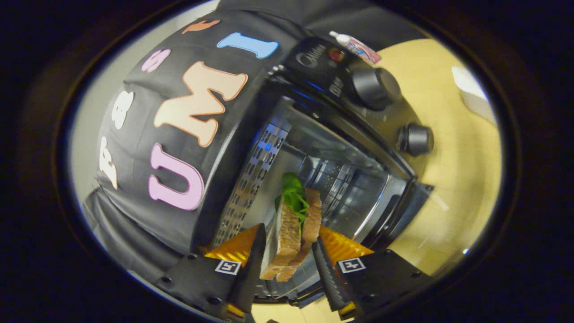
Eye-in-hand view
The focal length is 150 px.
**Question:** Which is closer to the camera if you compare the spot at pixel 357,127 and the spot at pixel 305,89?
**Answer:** the spot at pixel 305,89

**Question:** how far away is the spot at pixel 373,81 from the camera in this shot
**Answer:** approx. 2.6 inches

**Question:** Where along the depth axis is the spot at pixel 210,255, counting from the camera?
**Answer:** approx. 2.8 inches

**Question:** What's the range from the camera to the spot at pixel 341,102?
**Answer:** approx. 3.0 inches

